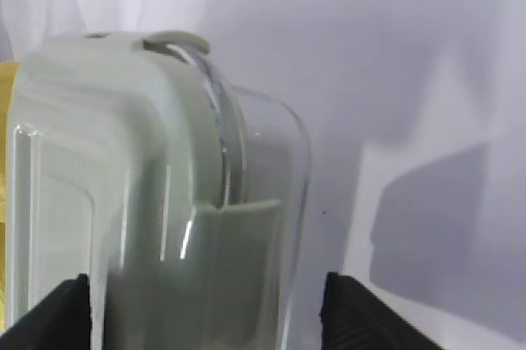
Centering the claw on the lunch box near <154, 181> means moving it 0.4 inches left and 1.3 inches up.
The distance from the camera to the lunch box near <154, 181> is 4.1 inches.
